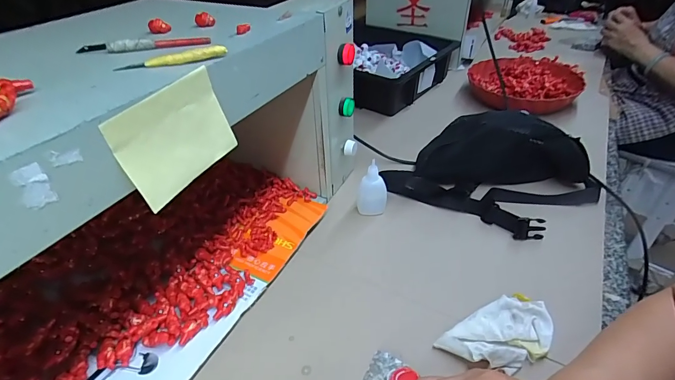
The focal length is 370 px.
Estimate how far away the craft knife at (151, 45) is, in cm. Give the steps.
Edges: (79, 48), (211, 41)
Physical size parallel to the image plane: about 12.1 cm
Size in pixels = sqrt((211 - 79)^2 + (48 - 41)^2) = 132 px
Distance from the camera = focal length * physical size / size in pixels = 370 * 12.1 / 132 = 33.9 cm
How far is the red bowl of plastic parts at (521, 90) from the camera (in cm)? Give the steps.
Edges: (468, 81), (584, 89)
Physical size parallel to the image plane: about 28.1 cm
Size in pixels = sqrt((584 - 468)^2 + (89 - 81)^2) = 116 px
Distance from the camera = focal length * physical size / size in pixels = 370 * 28.1 / 116 = 89.6 cm
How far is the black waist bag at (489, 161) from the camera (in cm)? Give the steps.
Edges: (380, 172), (600, 191)
Physical size parallel to the image plane: about 34.5 cm
Size in pixels = sqrt((600 - 380)^2 + (191 - 172)^2) = 221 px
Distance from the camera = focal length * physical size / size in pixels = 370 * 34.5 / 221 = 57.8 cm
